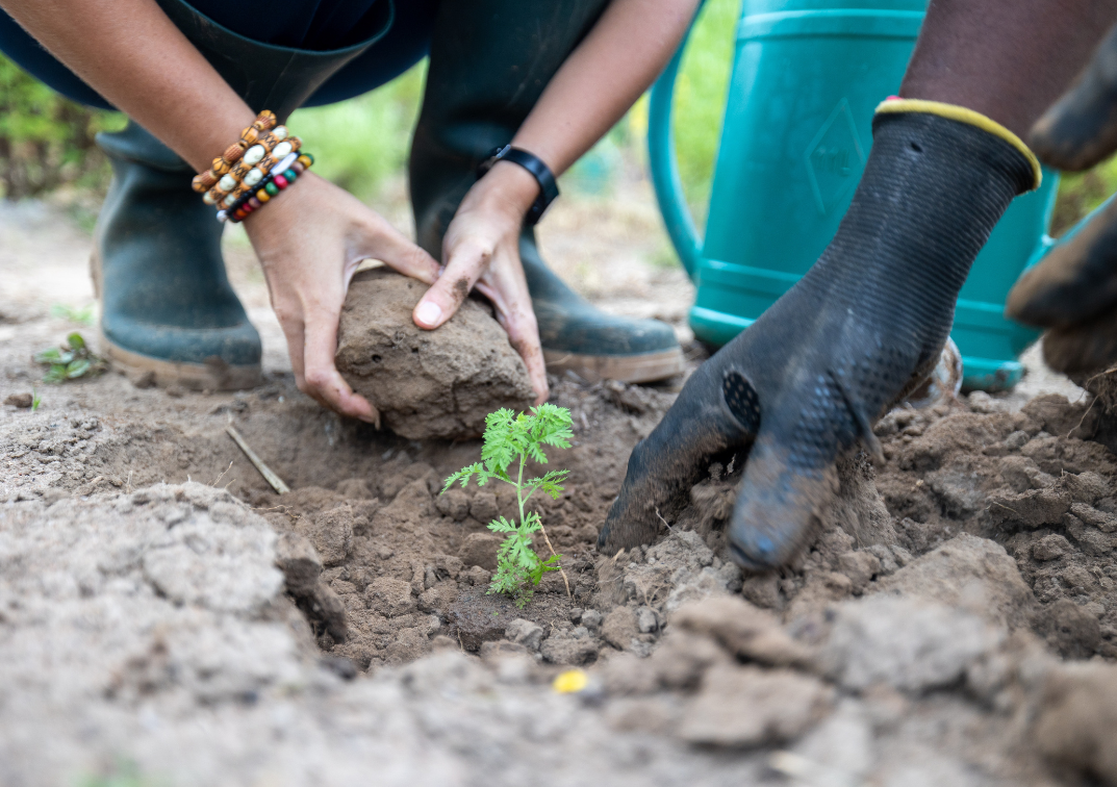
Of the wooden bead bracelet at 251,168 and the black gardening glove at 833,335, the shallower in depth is the black gardening glove.
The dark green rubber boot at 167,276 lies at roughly 68.9 centimetres from the camera.
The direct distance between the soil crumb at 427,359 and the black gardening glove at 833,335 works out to 23.4 centimetres.
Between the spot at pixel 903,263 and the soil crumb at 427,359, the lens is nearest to the spot at pixel 903,263.
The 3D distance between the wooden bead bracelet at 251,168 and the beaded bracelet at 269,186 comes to 1.3 centimetres.
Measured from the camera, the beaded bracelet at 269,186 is 53.9 centimetres away.
